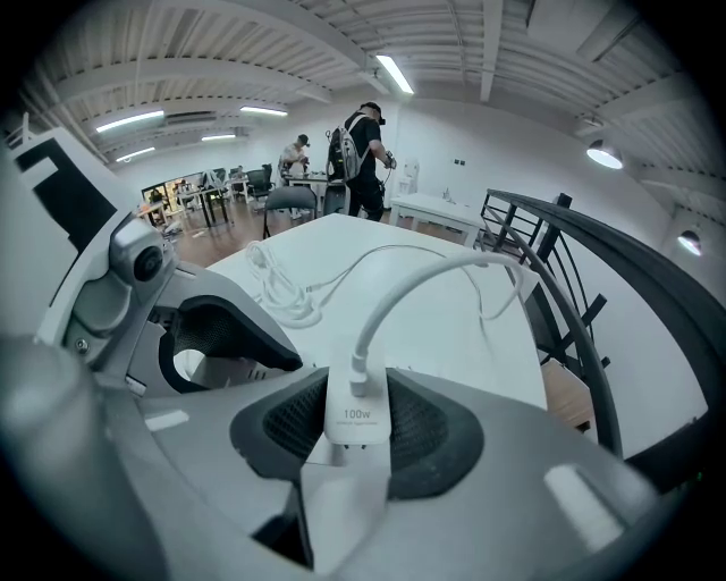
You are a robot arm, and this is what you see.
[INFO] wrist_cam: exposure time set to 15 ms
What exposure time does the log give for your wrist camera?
The log gives an exposure time of 15 ms.
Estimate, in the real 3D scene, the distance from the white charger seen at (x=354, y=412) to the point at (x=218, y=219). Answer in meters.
~4.69 m
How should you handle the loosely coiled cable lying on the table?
Lift it gently and keep it from snagging or tangling.
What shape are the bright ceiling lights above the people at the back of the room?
Long, thin strips
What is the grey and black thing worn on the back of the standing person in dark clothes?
A backpack
